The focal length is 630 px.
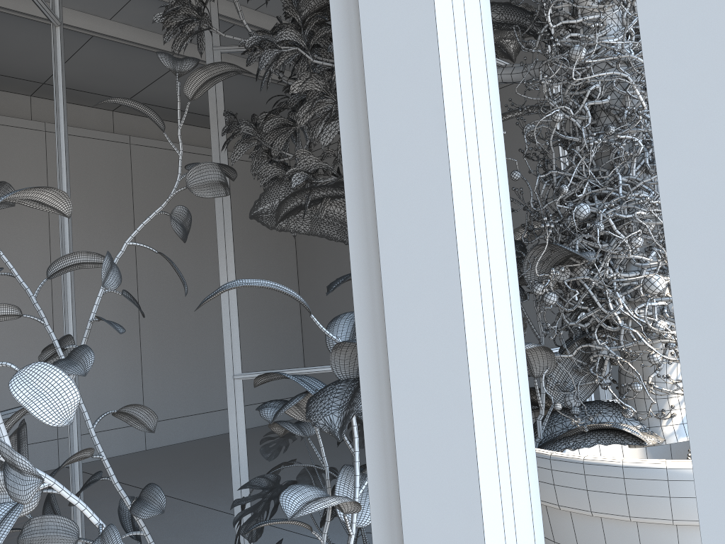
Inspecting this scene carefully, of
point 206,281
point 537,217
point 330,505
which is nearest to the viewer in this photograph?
point 330,505

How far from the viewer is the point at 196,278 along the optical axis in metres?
8.28

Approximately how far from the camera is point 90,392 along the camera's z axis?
7.16 meters

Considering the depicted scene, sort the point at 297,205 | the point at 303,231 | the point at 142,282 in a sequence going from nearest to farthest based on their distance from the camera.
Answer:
1. the point at 297,205
2. the point at 303,231
3. the point at 142,282

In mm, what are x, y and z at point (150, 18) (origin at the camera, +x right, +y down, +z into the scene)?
(-2002, -2396, 5927)

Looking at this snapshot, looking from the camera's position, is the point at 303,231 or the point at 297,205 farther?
the point at 303,231

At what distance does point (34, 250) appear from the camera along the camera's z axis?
6.92m

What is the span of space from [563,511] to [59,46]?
1829 millimetres

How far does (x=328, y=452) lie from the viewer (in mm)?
6525

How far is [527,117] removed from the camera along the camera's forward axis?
6.72m

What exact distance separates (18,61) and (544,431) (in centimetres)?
723

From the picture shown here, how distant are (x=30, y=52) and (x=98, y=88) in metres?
1.09

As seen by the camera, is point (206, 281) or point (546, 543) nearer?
point (546, 543)

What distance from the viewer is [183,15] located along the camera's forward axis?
166cm

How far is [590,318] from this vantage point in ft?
3.35

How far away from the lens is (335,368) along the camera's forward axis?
2.91 ft

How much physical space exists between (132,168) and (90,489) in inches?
154

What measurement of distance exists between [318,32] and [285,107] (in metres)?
0.46

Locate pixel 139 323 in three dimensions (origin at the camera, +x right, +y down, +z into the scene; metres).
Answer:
(-2.73, 0.63, 7.66)

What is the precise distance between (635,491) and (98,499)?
5.45 meters

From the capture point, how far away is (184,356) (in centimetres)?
804

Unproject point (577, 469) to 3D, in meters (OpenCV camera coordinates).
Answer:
(0.29, 0.27, 0.85)

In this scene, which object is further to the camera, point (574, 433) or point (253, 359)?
point (253, 359)
